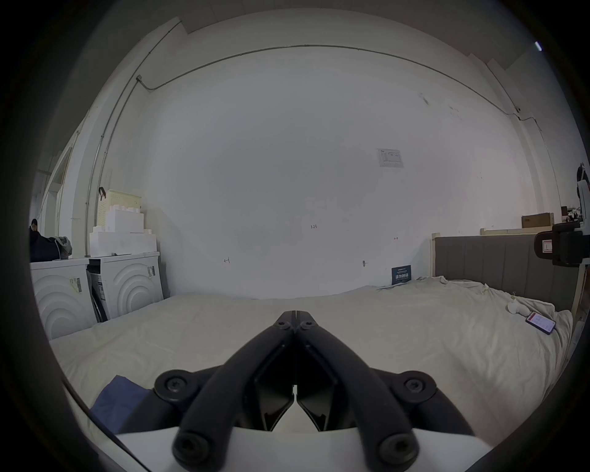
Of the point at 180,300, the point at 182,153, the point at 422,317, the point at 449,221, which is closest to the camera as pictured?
the point at 422,317

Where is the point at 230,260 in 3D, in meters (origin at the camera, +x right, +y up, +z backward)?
(-0.473, -0.173, -1.213)

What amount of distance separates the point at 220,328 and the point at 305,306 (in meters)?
0.468

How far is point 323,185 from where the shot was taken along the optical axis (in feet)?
3.920

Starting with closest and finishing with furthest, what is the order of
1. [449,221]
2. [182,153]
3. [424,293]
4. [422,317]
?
[422,317], [424,293], [449,221], [182,153]

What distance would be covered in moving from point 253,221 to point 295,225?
0.981 ft

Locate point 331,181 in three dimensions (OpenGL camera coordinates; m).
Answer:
(0.254, 0.392, -1.192)

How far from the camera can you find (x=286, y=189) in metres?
1.207

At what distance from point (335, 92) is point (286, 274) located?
163.0cm

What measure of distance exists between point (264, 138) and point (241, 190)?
1.527 feet

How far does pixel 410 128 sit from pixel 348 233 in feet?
3.849

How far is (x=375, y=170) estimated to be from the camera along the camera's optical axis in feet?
3.861

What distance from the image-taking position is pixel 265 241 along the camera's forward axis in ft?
3.950

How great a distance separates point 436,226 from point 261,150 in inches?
60.72

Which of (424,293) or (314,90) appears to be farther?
(314,90)

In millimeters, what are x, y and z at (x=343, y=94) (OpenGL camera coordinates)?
(435, 1284, -1197)

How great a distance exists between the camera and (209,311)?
0.838 meters

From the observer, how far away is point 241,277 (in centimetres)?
120.3

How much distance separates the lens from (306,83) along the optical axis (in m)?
1.219

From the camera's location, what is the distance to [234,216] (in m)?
1.222

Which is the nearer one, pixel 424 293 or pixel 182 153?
pixel 424 293

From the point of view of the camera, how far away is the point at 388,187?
46.05 inches

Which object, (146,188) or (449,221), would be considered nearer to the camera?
(449,221)
